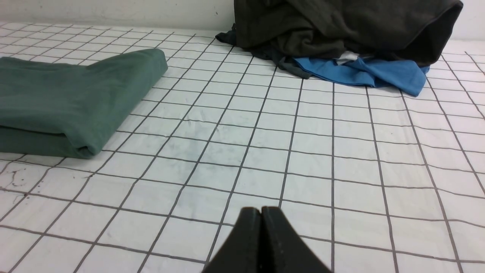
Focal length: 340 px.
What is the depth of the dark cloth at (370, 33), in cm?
56.3
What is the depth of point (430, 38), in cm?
56.3
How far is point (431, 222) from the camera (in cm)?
30.4
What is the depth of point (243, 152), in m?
0.383
